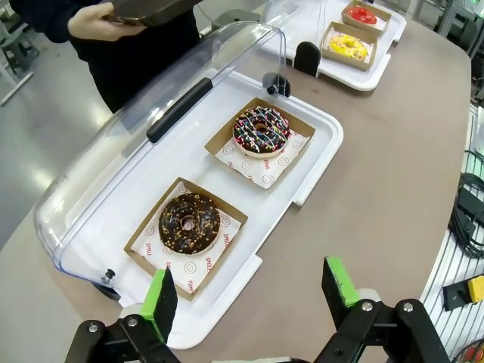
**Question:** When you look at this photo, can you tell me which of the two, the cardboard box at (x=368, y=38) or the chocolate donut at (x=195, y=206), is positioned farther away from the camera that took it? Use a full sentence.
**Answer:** Between the cardboard box at (x=368, y=38) and the chocolate donut at (x=195, y=206), the one lying at greater depth is the cardboard box.

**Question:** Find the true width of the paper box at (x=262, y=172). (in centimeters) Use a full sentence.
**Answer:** The real-world width of the paper box at (x=262, y=172) is close to 13.0 centimeters.

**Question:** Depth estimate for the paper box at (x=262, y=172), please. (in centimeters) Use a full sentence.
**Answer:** Along the camera's viewing axis, the paper box at (x=262, y=172) is 43.0 centimeters out.

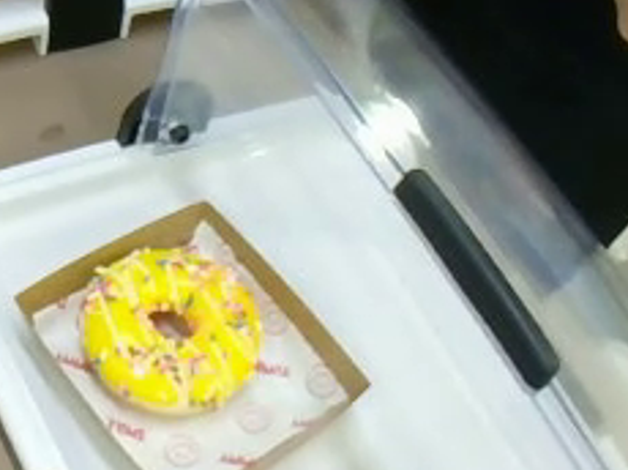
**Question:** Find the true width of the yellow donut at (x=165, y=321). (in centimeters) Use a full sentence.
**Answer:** The real-world width of the yellow donut at (x=165, y=321) is close to 9.4 centimeters.

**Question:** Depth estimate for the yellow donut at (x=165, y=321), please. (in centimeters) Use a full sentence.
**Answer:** Along the camera's viewing axis, the yellow donut at (x=165, y=321) is 50.9 centimeters out.

